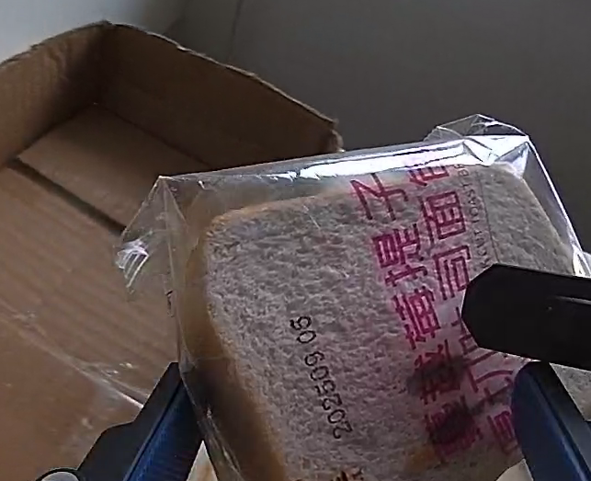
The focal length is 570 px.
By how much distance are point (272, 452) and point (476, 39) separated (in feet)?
2.345

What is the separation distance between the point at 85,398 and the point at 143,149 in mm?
166

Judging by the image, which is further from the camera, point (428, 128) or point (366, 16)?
point (428, 128)

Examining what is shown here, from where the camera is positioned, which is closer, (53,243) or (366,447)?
(366,447)

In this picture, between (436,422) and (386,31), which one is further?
(386,31)

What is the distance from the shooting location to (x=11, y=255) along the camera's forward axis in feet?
0.812

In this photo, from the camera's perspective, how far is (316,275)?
0.101 meters

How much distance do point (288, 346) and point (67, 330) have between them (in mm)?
171

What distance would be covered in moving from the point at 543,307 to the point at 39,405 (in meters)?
0.190

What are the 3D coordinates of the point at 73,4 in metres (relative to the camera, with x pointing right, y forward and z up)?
(-0.183, 0.403, 0.186)

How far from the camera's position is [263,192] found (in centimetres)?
10.3

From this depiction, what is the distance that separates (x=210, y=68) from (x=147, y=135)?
61mm

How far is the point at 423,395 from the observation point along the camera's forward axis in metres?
0.103

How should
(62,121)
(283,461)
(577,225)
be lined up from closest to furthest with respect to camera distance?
(283,461)
(62,121)
(577,225)

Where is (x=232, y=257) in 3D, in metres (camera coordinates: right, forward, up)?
(-0.011, 0.096, -0.003)

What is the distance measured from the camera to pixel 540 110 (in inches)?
28.95

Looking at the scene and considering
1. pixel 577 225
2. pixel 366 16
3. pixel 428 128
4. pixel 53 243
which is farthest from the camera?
pixel 577 225

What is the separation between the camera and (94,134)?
1.059 ft

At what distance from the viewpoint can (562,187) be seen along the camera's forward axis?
81.0 centimetres

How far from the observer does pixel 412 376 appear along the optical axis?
10.3 cm

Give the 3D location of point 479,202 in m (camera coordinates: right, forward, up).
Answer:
(0.044, 0.129, 0.009)

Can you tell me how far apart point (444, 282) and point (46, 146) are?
0.862 feet

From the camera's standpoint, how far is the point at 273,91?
1.007ft
